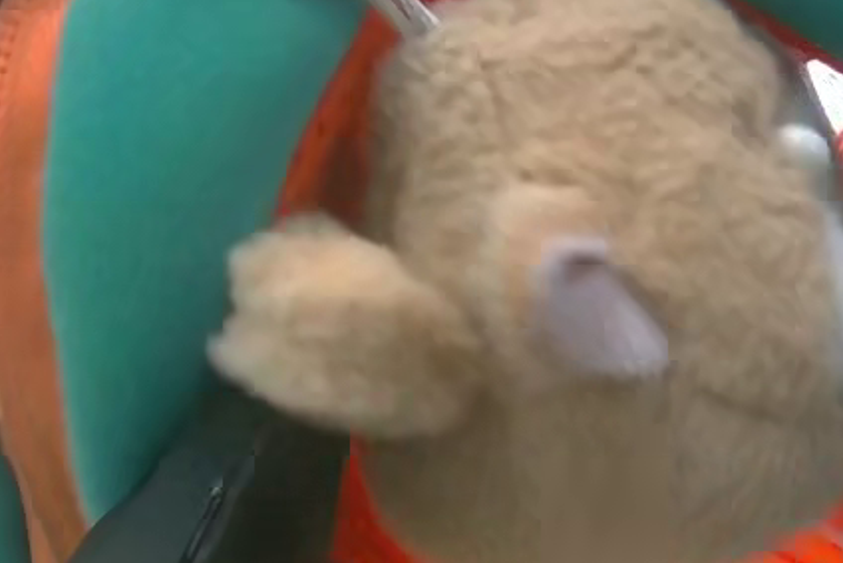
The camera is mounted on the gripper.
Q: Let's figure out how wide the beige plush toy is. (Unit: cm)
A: 6.4 centimetres
